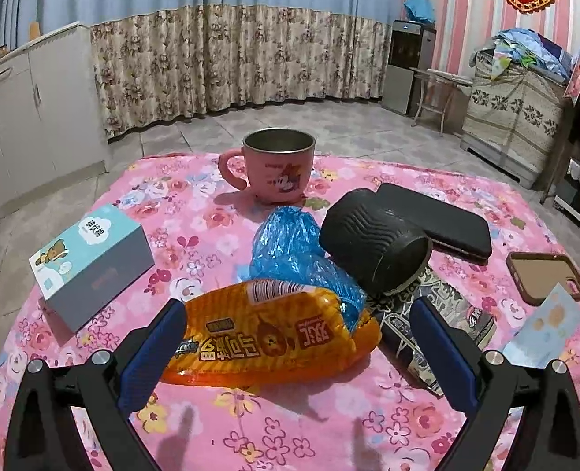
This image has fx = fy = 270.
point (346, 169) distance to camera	374mm.
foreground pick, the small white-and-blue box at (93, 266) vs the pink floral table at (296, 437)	The pink floral table.
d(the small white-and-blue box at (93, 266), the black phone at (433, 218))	338mm.
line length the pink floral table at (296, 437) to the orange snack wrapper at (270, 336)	70mm.
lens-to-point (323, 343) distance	131mm.
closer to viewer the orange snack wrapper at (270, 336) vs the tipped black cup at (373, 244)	The orange snack wrapper.
